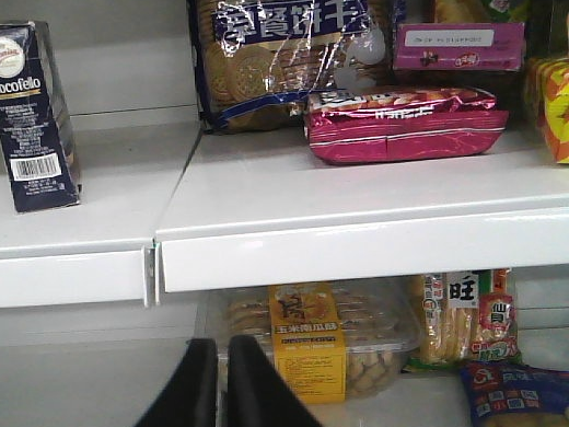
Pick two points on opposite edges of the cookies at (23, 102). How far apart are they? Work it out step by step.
True span ≈ 12.0 cm
Opposite edges: (5, 24), (49, 208)
Apparent span = √((49 − 5)² + (208 − 24)²) = 189 px
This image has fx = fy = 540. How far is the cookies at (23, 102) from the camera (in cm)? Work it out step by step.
Distance = focal length × true span ÷ apparent span = 540 × 12.0 ÷ 189 = 34.3 cm
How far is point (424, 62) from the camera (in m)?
0.403
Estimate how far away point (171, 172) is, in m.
0.435
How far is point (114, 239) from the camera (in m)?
0.317
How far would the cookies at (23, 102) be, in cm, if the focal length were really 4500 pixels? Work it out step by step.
Distance = focal length × true span ÷ apparent span = 4500 × 12.0 ÷ 189 = 285.7 cm
